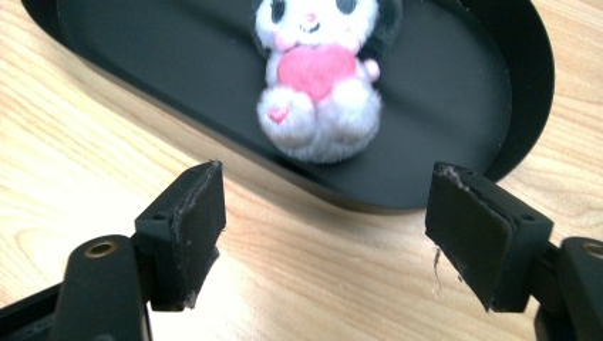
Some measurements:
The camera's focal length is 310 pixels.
What's the distance to the plush toy at <317, 93> from the camera position in inches? about 4.8 inches
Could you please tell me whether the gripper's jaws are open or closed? Wide open.
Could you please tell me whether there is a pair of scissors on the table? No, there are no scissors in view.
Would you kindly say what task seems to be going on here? The gripper seems to be either picking up a plush toy from a black tray or placing it there.
Where along the depth axis is the spot at <528, 85>, counting from the camera in inches? about 6.3 inches
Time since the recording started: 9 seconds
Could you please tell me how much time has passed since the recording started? 9 seconds.
